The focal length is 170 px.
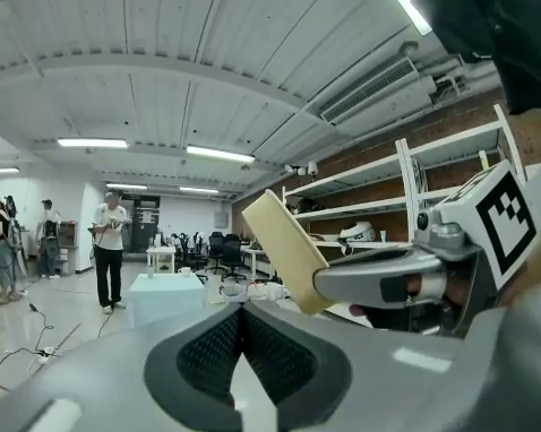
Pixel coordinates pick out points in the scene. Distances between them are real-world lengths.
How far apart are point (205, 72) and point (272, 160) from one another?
2736 millimetres

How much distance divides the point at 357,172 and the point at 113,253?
332.3 centimetres

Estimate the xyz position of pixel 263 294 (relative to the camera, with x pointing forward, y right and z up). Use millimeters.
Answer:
(2791, -101, -1355)

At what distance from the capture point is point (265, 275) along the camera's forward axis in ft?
15.424

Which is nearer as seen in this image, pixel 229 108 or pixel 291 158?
pixel 229 108

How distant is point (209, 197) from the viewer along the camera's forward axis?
18.304 ft

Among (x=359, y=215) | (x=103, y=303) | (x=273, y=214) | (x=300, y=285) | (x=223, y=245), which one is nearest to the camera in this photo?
(x=300, y=285)

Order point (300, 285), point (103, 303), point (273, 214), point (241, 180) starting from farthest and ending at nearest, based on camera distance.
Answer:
point (241, 180), point (103, 303), point (273, 214), point (300, 285)

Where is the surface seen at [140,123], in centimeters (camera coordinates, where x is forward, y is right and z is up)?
(213.6, -207.6, 156.7)

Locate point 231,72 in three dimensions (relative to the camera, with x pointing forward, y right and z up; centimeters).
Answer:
(156.8, -38.0, 161.8)

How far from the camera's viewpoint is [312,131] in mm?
2888

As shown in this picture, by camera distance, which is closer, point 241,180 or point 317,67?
point 317,67

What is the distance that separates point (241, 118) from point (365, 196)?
2.233 meters

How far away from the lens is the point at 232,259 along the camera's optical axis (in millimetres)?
4064

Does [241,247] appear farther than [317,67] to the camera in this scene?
Yes

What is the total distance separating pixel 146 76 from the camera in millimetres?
1347

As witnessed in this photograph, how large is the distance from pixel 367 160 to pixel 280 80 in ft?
5.561

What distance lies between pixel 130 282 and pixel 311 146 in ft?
15.430

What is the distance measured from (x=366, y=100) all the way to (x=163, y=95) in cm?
252.2

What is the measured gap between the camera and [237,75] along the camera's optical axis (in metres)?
1.603

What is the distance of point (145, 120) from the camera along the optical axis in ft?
6.862

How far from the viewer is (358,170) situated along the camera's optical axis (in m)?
1.979

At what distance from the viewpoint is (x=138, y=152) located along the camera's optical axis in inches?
104.12
